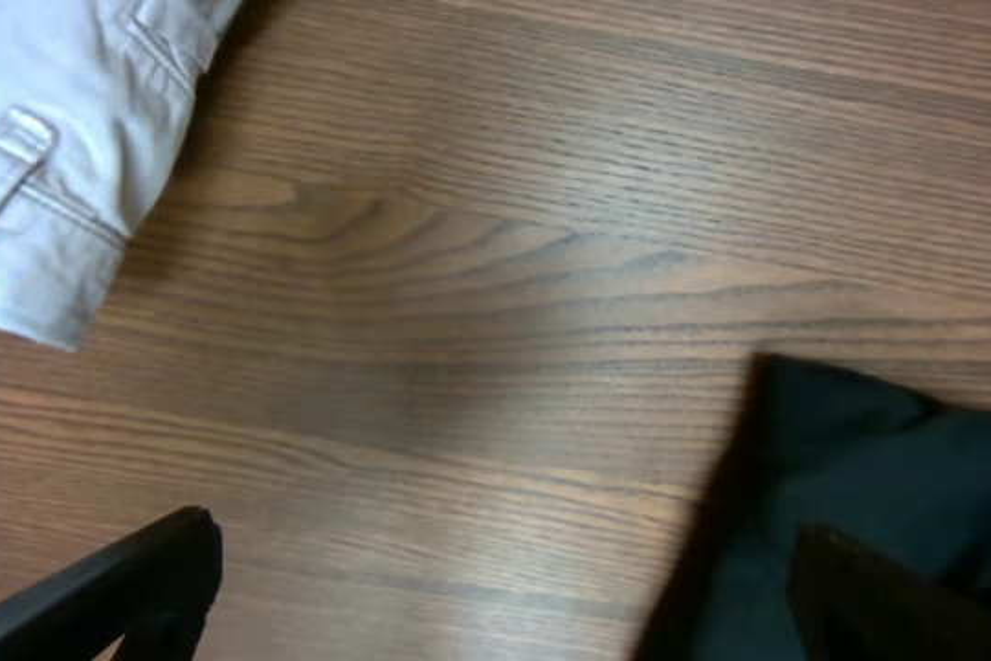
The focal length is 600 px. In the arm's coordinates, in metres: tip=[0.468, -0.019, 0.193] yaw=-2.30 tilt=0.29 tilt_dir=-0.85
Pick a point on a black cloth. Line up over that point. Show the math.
Black cloth: at (957, 485)
Spot straight below the gripper: (492, 331)
Gap right in the picture ≈ 0.216 m
Gap up in the picture ≈ -0.065 m
Picture right, in the arm's axes = (cos(yaw), sin(yaw)) = (cos(-2.30), sin(-2.30)) = (-0.666, -0.746)
Picture up, in the arm's axes = (-sin(yaw), cos(yaw)) = (0.746, -0.666)
Move = gap right × picture right + gap up × picture up = 0.216 × (-0.666, -0.746) + (-0.065) × (0.746, -0.666) = (-0.192, -0.118) m
New position = tip + move = (0.468, -0.019) + (-0.192, -0.118) = (0.276, -0.137) m
Length of the move = √((-0.192)² + (-0.118)²) = 0.225 m
Lined up to begin with (within 0.02 m)? 0.225 ≥ 0.02, so no
